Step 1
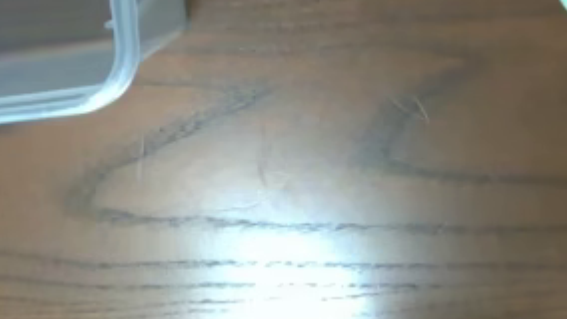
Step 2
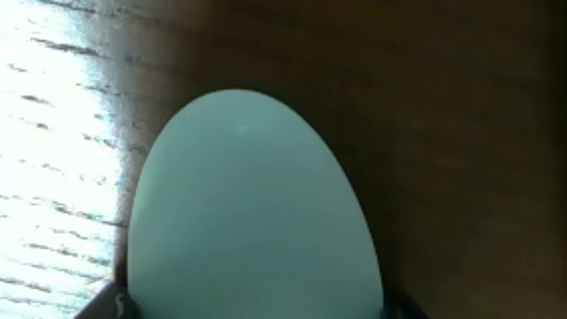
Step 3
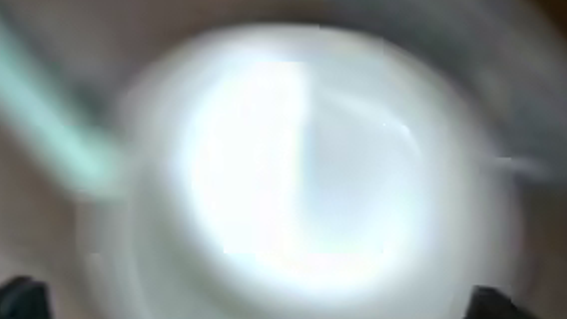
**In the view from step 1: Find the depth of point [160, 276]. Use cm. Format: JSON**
{"value_cm": 30.8}

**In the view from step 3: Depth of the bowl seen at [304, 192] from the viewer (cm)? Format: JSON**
{"value_cm": 21.5}

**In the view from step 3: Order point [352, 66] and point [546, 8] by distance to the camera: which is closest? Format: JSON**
{"value": "point [352, 66]"}

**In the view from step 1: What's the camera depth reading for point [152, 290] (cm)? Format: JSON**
{"value_cm": 31.0}

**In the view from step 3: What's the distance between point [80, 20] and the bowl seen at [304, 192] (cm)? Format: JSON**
{"value_cm": 11.6}

